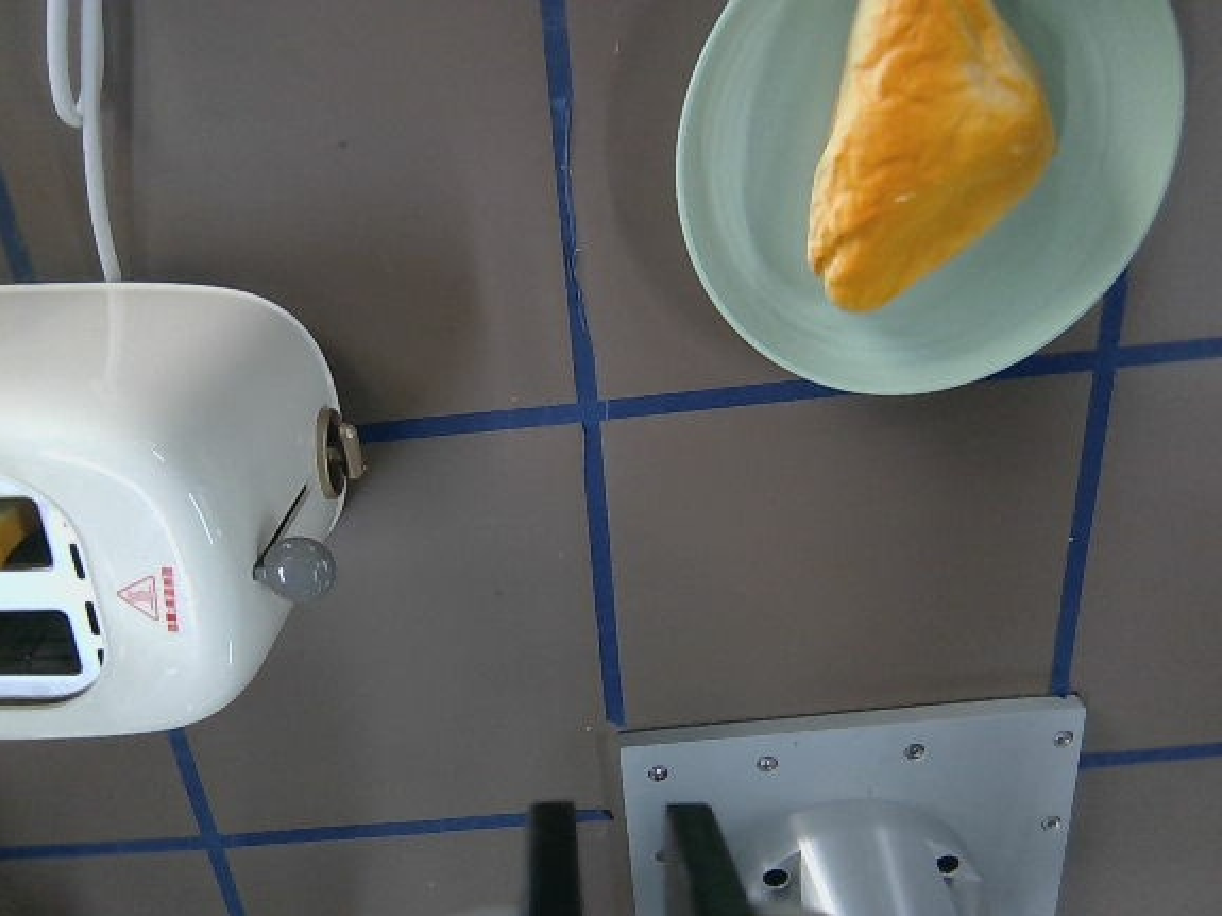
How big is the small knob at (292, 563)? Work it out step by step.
Actual size ≈ 2.4 cm
Edges: (269, 549), (330, 587)
Apparent size = √((330 − 269)² + (587 − 549)²) = 72 px
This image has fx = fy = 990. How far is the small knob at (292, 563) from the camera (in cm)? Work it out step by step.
Depth = focal length × actual size / apparent size = 990 × 2.4 / 72 = 33.0 cm
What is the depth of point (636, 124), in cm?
40.8
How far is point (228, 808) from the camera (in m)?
0.570
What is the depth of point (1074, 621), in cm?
50.9
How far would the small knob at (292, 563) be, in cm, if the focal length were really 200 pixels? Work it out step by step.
Depth = focal length × actual size / apparent size = 200 × 2.4 / 72 = 6.7 cm
